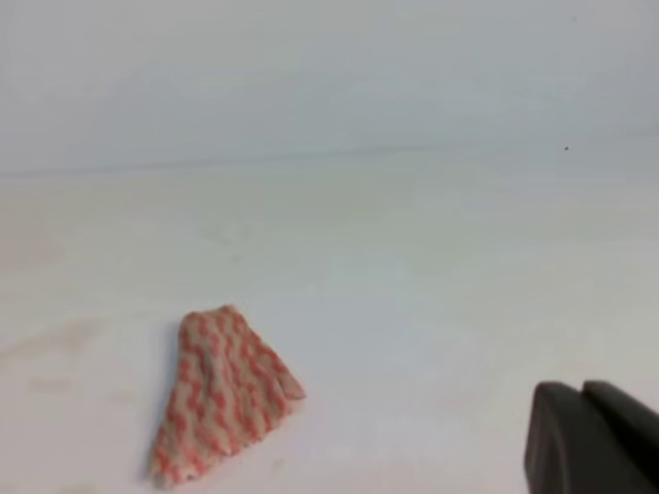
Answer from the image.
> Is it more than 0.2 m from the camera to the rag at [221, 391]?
Yes.
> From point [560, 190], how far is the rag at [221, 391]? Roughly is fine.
Approx. 0.36 m.
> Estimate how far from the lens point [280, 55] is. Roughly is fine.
Approx. 0.56 m.
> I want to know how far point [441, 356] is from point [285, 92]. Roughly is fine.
Approx. 0.30 m.
